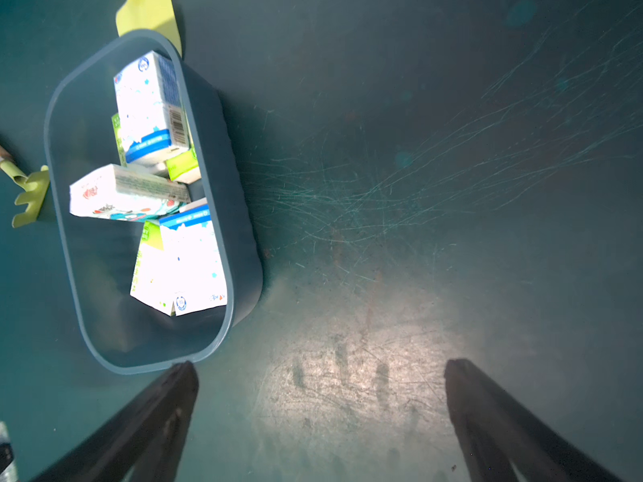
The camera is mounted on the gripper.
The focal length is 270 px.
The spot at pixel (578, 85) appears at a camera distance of 7 in.
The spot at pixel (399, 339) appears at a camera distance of 9 in.
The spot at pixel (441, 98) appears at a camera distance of 8 in.
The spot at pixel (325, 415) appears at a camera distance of 9 in.
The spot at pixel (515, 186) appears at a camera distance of 8 in.
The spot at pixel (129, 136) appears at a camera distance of 9 in.
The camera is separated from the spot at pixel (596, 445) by 7 in.
